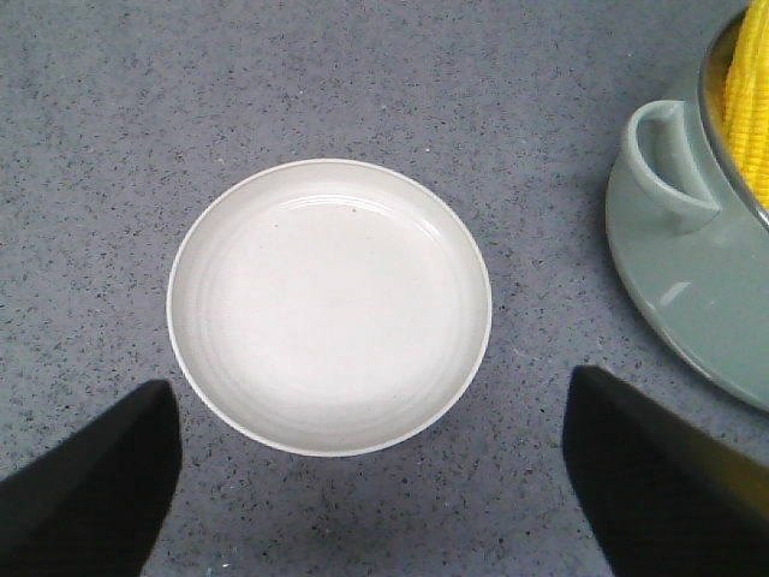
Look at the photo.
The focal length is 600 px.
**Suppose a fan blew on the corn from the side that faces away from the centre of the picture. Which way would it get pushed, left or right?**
left

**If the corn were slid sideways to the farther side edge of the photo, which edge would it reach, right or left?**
left

